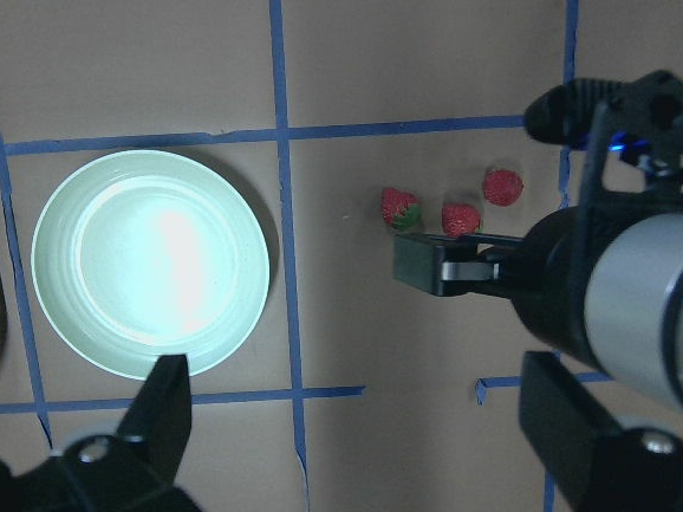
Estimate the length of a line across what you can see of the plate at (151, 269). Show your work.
Physical size ≈ 19.8 cm
Edges: (32, 264), (268, 264)
Size in pixels = 268 - 32 = 236 px
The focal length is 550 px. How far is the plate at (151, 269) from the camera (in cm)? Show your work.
Distance from the camera = focal length * physical size / size in pixels = 550 * 19.8 / 236 = 46.1 cm
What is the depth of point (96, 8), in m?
0.441
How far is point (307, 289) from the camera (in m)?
0.494
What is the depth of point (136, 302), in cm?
48.8
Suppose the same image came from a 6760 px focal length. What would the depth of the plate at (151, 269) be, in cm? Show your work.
Distance from the camera = focal length * physical size / size in pixels = 6760 * 19.8 / 236 = 567.2 cm
